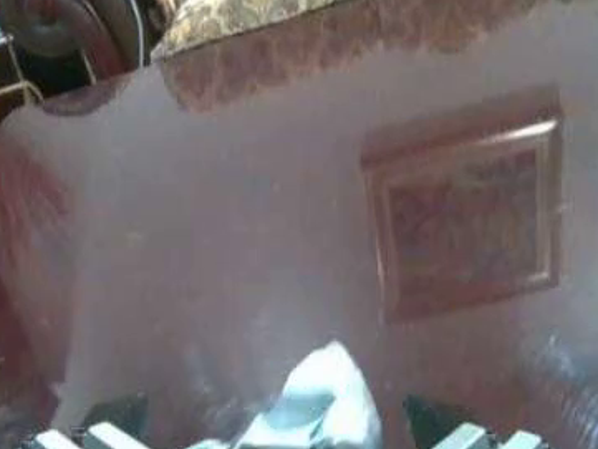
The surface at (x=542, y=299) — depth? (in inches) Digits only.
11.2
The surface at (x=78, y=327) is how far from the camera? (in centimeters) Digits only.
35.9
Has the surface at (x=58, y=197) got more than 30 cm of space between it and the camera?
Yes.
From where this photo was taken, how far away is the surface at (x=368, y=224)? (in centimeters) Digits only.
36.7
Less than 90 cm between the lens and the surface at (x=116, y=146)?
Yes.
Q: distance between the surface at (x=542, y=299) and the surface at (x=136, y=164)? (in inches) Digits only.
15.0
